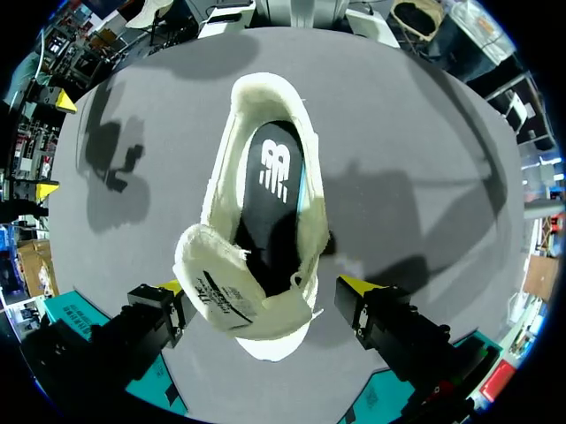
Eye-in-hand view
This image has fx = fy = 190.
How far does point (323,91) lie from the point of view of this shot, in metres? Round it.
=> Point (323,91) sits about 0.21 m away.
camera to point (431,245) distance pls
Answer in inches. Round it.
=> Approximately 8 in.
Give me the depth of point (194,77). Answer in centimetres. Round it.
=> Estimated at 23 cm.
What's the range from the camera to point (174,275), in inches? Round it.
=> About 9 in from the camera.
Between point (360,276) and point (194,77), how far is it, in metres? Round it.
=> Close to 0.39 m.
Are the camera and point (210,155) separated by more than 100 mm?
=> Yes
